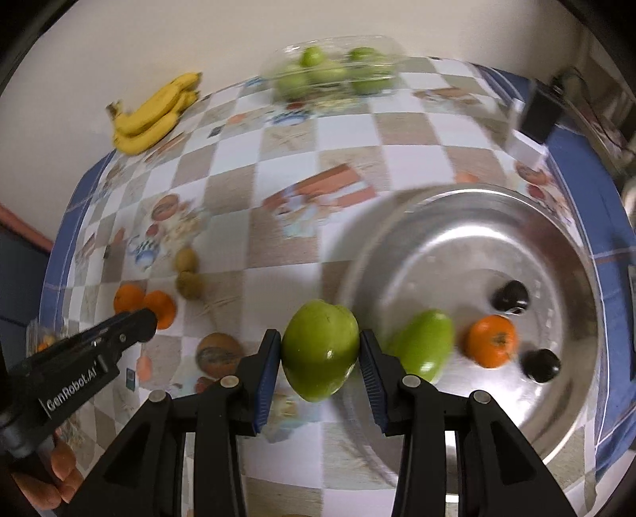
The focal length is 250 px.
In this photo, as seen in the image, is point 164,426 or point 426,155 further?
point 426,155

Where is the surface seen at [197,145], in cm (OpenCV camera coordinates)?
(-17.3, -18.5, 28.7)

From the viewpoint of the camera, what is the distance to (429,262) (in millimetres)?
173

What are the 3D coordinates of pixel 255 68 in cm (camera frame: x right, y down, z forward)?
(-11.4, -38.1, 32.4)

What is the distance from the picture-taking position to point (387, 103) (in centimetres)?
24.0

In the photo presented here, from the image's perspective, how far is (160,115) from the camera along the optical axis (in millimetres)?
301

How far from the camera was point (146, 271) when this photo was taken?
237 millimetres

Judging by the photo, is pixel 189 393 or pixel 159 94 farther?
pixel 159 94

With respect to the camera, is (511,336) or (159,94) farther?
(159,94)

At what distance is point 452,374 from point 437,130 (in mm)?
245

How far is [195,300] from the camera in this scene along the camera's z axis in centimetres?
21.0

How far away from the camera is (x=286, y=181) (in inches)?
8.92

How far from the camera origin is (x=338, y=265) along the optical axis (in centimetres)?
19.1

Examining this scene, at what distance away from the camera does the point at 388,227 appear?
0.516ft

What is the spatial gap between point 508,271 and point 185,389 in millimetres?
302

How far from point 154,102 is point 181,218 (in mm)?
290

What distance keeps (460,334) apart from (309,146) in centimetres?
22.9
